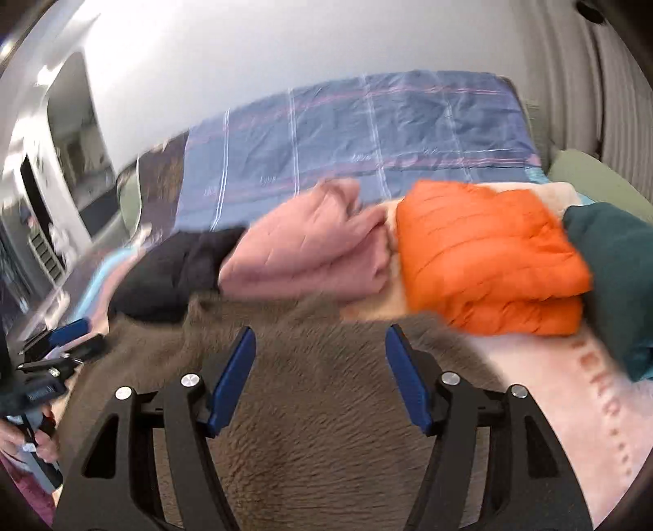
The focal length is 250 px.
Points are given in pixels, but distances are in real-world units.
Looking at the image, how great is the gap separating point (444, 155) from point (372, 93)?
0.364 m

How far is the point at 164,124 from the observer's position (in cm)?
105.2

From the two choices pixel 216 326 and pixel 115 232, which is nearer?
pixel 216 326

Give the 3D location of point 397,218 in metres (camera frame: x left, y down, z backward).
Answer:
(-0.127, -0.083, -0.419)

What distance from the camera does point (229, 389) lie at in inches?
3.02

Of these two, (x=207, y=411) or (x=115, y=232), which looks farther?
(x=115, y=232)

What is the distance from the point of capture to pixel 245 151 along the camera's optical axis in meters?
0.920

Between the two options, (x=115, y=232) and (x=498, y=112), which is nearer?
(x=498, y=112)

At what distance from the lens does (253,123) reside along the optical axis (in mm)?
905

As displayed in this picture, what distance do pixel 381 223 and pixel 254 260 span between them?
0.224 meters

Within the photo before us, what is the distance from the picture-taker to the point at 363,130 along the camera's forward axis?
2.690 ft

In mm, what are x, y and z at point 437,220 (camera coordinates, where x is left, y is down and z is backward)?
(-146, -58, -297)

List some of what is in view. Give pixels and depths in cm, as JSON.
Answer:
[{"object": "orange puffer", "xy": [486, 253], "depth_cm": 20.7}]

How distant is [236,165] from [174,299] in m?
0.777

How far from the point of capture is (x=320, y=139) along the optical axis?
0.857 metres

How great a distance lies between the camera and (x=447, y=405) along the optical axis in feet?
0.207

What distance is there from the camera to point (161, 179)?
41.39 inches

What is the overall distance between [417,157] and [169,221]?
1.092 metres
